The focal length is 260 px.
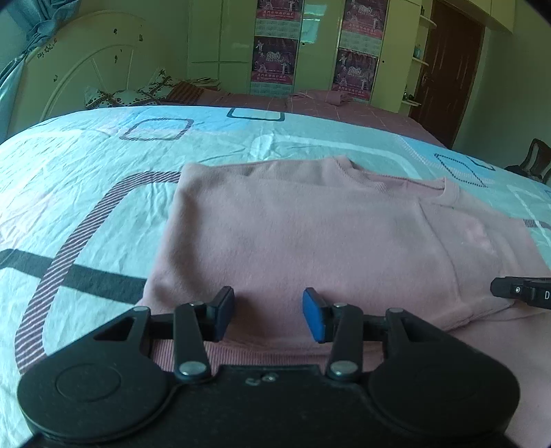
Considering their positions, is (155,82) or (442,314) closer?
(442,314)

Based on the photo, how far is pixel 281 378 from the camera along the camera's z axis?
0.187 ft

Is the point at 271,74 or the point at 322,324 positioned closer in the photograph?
the point at 322,324

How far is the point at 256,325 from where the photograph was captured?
0.477 feet

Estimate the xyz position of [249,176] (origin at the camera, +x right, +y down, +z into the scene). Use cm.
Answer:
(-2.2, -6.3, 27.6)

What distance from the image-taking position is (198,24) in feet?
5.485

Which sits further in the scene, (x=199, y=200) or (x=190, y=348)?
(x=199, y=200)

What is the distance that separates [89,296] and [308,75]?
2427 mm

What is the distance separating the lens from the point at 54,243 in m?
0.171

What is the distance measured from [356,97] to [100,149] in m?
2.394

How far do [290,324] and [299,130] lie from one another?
0.345m

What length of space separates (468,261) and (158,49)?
1963mm

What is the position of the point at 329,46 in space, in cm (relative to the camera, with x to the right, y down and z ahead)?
(52.7, -167.3, 179.4)

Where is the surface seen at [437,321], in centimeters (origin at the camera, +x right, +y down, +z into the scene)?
(12.1, 6.3, 14.9)

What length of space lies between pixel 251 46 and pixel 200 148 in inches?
85.73

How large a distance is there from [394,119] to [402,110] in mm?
1184

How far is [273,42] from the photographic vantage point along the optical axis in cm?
180.7

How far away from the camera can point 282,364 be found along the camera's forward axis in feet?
0.426

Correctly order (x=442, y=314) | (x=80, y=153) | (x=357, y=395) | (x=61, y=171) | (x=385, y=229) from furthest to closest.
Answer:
1. (x=80, y=153)
2. (x=61, y=171)
3. (x=385, y=229)
4. (x=442, y=314)
5. (x=357, y=395)

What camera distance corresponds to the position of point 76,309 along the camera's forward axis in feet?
0.441

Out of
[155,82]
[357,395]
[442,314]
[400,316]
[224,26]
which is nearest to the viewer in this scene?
[357,395]

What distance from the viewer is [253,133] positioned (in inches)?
14.89

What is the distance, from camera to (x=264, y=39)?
179.2 centimetres
